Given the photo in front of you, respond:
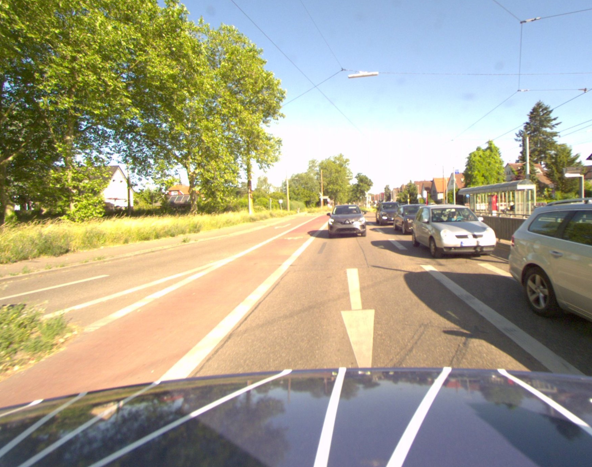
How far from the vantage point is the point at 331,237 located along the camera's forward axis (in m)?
14.6

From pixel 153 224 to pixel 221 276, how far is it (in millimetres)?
11170

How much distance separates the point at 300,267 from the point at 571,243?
20.9 ft

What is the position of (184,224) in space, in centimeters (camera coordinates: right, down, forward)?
(-626, -56, 1918)

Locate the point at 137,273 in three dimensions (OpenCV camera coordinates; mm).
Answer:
(-4446, 1102, 9854)

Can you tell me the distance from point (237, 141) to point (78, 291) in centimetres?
2026

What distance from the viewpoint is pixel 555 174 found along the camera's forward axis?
181 ft

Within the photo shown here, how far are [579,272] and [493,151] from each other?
62871mm

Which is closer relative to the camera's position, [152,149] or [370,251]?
[370,251]

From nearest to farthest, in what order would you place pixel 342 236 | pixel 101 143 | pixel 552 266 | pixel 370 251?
pixel 552 266 → pixel 370 251 → pixel 342 236 → pixel 101 143

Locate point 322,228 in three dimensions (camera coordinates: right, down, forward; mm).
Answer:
(2023, -374, 21939)

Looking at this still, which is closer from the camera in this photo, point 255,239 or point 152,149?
point 255,239

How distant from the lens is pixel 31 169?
1162 inches

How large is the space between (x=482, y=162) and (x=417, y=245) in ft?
176

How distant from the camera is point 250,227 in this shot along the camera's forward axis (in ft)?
81.7

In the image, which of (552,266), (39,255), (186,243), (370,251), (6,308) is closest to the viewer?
(552,266)

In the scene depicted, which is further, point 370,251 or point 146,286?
point 370,251

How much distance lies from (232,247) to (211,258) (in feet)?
9.17

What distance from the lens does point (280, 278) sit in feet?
25.1

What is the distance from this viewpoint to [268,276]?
7.88 metres

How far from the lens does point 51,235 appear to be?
12.9 meters

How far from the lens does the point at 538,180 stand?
202 ft

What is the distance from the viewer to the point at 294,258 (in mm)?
10257
